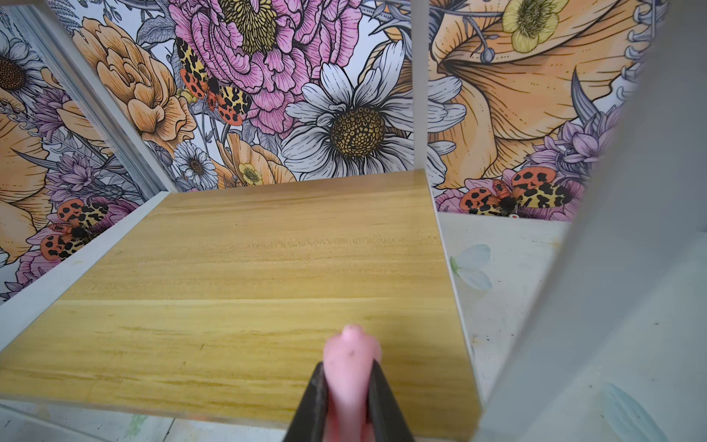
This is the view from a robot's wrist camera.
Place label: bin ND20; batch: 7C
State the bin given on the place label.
Bin ND20
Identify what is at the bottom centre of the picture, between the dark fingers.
It is a smooth pink object with a rounded top.
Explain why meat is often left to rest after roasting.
Resting helps the meat hold on to its juices when it is cut.
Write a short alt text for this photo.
Gripper with a pink item near a wooden panel and a bold flower-patterned wall.
Let me check the distance from the point at (350, 344) to the shelf at (248, 268). Use millimetres. Leave out the unit.
119
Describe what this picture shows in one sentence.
A dark gripper holds a small pink object in front of a wooden board with a white frame, with colourful floral wallpaper behind.
How far away does point (295, 367) sit from the point where this was shot (millimetres)? Leave out the unit.
124
